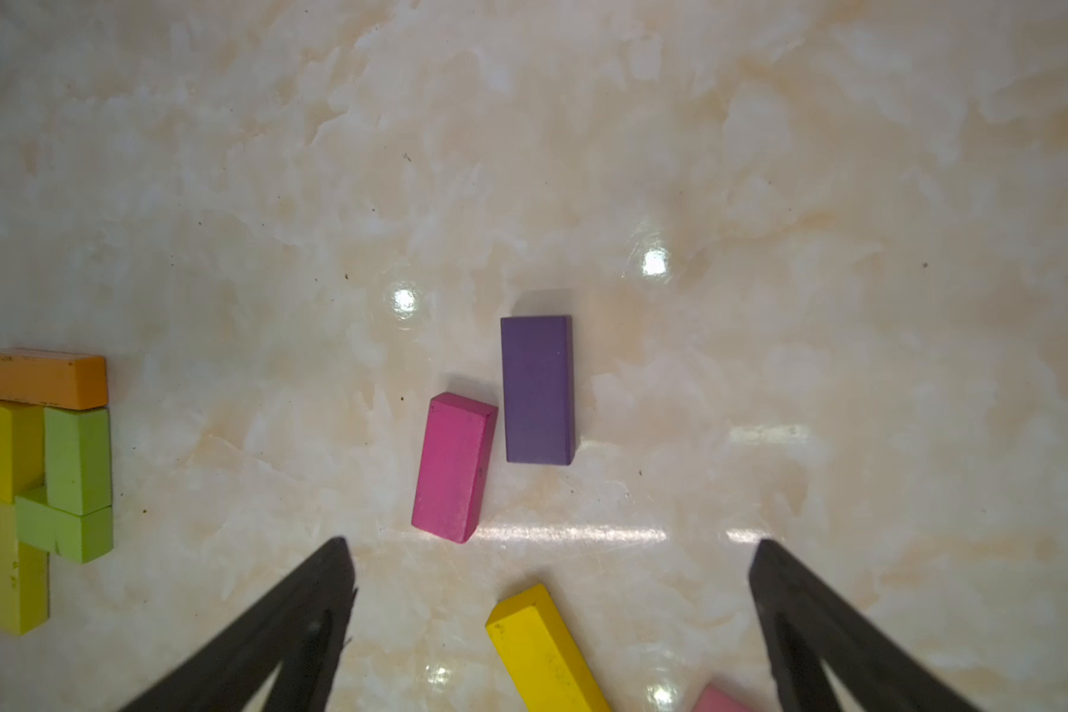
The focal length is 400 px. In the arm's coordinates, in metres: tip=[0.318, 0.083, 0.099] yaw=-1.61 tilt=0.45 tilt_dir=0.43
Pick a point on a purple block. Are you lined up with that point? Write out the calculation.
Purple block: at (536, 337)
Where the gripper would land: (603, 449)
Gap right in the image ≈ -0.029 m
Gap up in the image ≈ 0.048 m
Image right, in the arm's axes = (cos(yaw), sin(yaw)) = (cos(-1.61), sin(-1.61)) = (-0.039, -0.999)
Image up, in the arm's axes = (-sin(yaw), cos(yaw)) = (0.999, -0.039)
Move = gap right × image right + gap up × image up = -0.029 × (-0.039, -0.999) + 0.048 × (0.999, -0.039) = (0.049, 0.027) m
New position = tip + move = (0.318, 0.083) + (0.049, 0.027) = (0.367, 0.110) m
Length of the move = √(0.049² + 0.027²) = 0.056 m
Lined up (within 0.02 m)? 0.056 ≥ 0.02, so no
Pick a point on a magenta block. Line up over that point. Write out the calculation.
Magenta block: at (460, 419)
Where the gripper would land: (603, 449)
Gap right in the image ≈ -0.065 m
Gap up in the image ≈ 0.012 m
Image right, in the arm's axes = (cos(yaw), sin(yaw)) = (cos(-1.61), sin(-1.61)) = (-0.039, -0.999)
Image up, in the arm's axes = (-sin(yaw), cos(yaw)) = (0.999, -0.039)
Move = gap right × image right + gap up × image up = -0.065 × (-0.039, -0.999) + 0.012 × (0.999, -0.039) = (0.015, 0.064) m
New position = tip + move = (0.318, 0.083) + (0.015, 0.064) = (0.333, 0.147) m
Length of the move = √(0.015² + 0.064²) = 0.066 m
Lined up to begin with (within 0.02 m)? 0.066 ≥ 0.02, so no
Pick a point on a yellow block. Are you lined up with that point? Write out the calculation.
Yellow block: at (540, 654)
Where the gripper would land: (603, 449)
Gap right in the image ≈ -0.027 m
Gap up in the image ≈ -0.087 m
Image right, in the arm's axes = (cos(yaw), sin(yaw)) = (cos(-1.61), sin(-1.61)) = (-0.039, -0.999)
Image up, in the arm's axes = (-sin(yaw), cos(yaw)) = (0.999, -0.039)
Move = gap right × image right + gap up × image up = -0.027 × (-0.039, -0.999) + (-0.087) × (0.999, -0.039) = (-0.086, 0.030) m
New position = tip + move = (0.318, 0.083) + (-0.086, 0.030) = (0.232, 0.113) m
Length of the move = √((-0.086)² + 0.030²) = 0.091 m
Lined up (within 0.02 m)? 0.091 ≥ 0.02, so no
